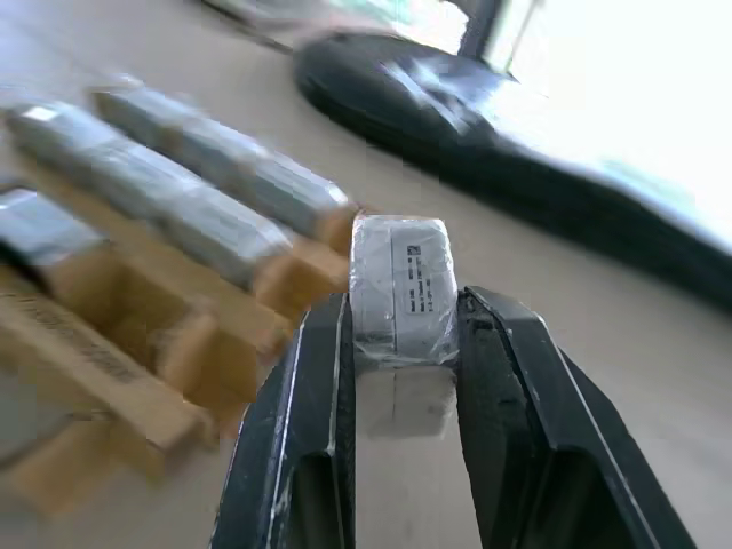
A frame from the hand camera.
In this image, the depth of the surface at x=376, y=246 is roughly 102 mm.
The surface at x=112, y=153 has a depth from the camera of 199 mm.
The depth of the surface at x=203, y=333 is 155 mm.
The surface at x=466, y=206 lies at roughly 329 mm from the camera.
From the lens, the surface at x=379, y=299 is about 92 mm away.
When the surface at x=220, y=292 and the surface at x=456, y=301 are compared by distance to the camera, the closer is the surface at x=456, y=301.
